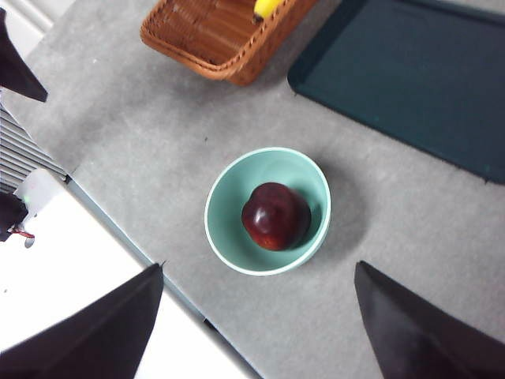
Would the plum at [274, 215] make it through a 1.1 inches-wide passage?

nope

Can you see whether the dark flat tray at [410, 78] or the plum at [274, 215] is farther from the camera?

dark flat tray

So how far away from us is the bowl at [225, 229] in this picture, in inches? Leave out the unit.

13.7

